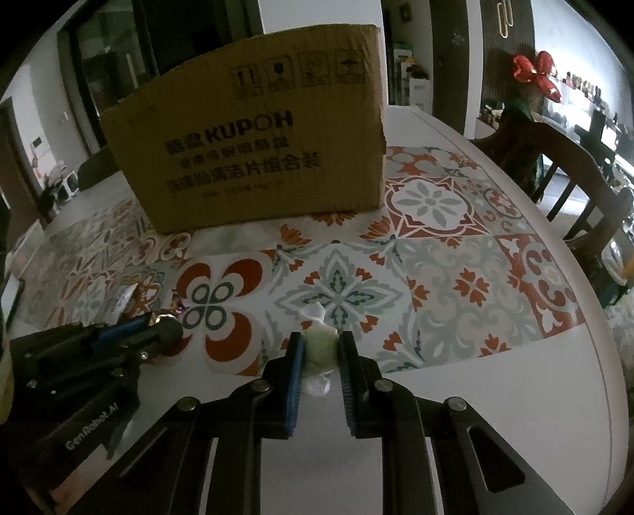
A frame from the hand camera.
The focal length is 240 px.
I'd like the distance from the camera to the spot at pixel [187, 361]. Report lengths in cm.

Approximately 13 cm.

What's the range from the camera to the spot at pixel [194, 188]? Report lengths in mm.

Approximately 178 mm.

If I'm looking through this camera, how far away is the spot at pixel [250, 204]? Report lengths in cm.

Approximately 19 cm.

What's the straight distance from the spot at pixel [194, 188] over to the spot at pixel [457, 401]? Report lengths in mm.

Approximately 221 mm.

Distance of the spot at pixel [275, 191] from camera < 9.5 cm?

Nope.

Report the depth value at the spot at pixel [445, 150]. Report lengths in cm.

Approximately 28 cm.

